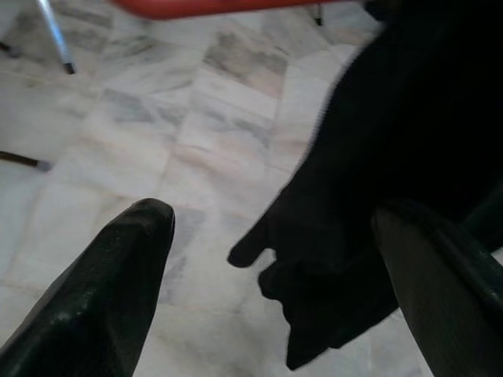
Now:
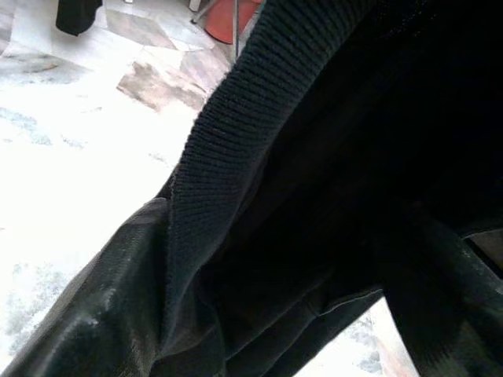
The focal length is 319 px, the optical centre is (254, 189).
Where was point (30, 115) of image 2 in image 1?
[133, 95]
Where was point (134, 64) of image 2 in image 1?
[218, 34]
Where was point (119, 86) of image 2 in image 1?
[205, 59]
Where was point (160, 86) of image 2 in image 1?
[244, 54]
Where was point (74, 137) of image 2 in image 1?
[170, 113]
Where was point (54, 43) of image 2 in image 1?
[147, 23]
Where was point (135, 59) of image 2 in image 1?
[219, 29]
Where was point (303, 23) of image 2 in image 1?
on the gripper
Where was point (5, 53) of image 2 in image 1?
[110, 40]
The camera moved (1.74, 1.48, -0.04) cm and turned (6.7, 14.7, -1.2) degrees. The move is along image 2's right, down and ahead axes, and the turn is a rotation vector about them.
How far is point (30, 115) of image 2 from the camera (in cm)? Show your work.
Match in image 1: (133, 95)
Lens distortion: small
Without the rotation = (133, 95) rotated by (-6.7, -14.7, 1.2) degrees = (34, 120)
Parallax in y = 120 - 115 = 5 px, too small to triangulate
Depth ≈ 84.5 cm
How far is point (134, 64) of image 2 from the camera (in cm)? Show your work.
Match in image 1: (218, 34)
Lens distortion: small
Without the rotation = (218, 34) rotated by (-6.7, -14.7, 1.2) degrees = (138, 68)
Parallax in x = 138 - 134 = 4 px, too small to triangulate
Depth ≈ 116.0 cm
